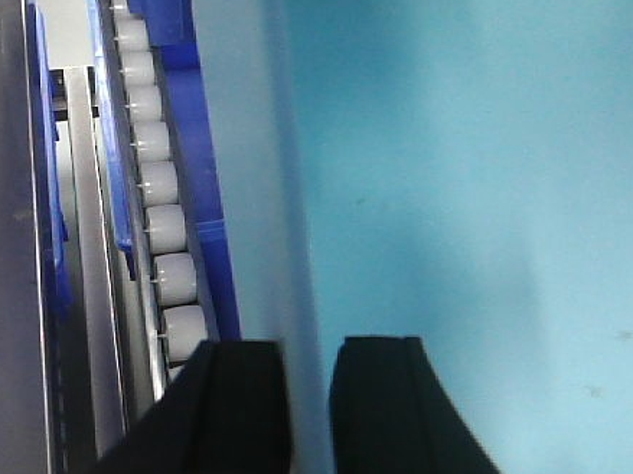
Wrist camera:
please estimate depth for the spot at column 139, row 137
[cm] 46.3 cm
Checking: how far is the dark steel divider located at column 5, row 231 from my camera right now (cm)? 37.5 cm
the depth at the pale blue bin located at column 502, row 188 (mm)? 218 mm
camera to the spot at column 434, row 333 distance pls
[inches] 8.6 in
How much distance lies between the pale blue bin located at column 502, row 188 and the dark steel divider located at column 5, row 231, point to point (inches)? 10.7 in
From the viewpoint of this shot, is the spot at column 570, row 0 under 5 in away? no
